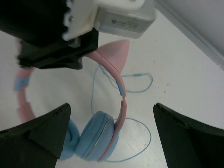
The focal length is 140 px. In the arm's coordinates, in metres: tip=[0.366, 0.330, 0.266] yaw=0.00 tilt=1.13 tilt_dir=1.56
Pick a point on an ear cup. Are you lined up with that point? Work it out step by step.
Ear cup: at (98, 136)
Going straight down, the gripper lands at: (111, 119)
Gap right in the image ≈ -0.021 m
Gap up in the image ≈ -0.036 m
Image right, in the arm's axes = (cos(yaw), sin(yaw)) = (cos(0.00), sin(0.00)) = (1.000, 0.000)
Image up, in the arm's axes = (-sin(yaw), cos(yaw)) = (0.000, 1.000)
Move = gap right * image right + gap up * image up = -0.021 * (1.000, 0.000) + (-0.036) * (0.000, 1.000) = (-0.021, -0.036) m
Target = tip + move = (0.366, 0.330) + (-0.021, -0.036) = (0.345, 0.294) m
Distance to move = sqrt((-0.021)^2 + (-0.036)^2) = 0.042 m
Lined up (within 0.02 m)? 0.042 >= 0.02, so no
